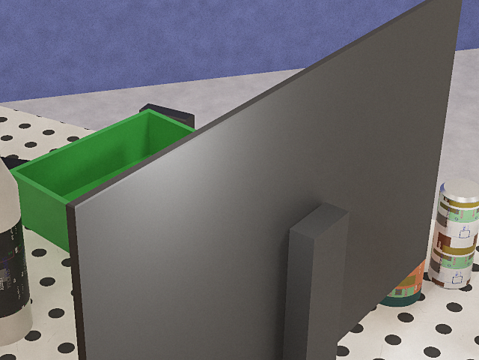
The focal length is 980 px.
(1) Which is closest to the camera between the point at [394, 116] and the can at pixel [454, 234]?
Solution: the point at [394, 116]
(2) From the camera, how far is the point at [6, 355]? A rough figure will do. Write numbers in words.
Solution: one hundred ten centimetres
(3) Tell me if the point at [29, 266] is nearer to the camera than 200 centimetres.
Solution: yes
